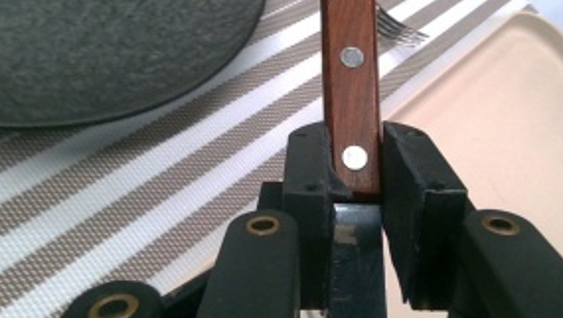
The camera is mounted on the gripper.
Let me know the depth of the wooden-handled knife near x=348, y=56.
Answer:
0.099m
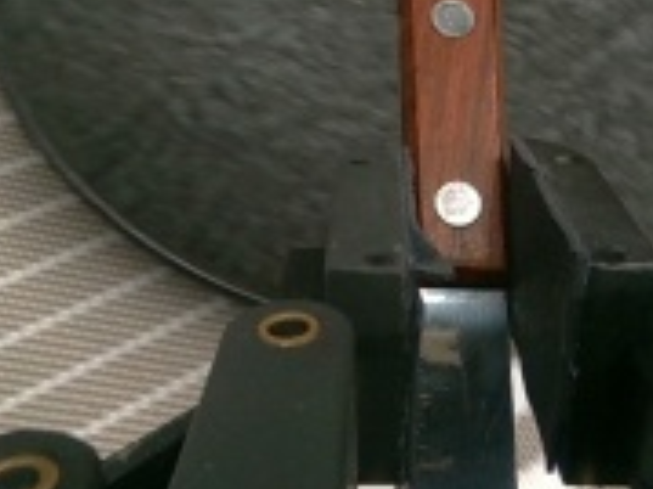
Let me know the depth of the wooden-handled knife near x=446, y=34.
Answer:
0.097m
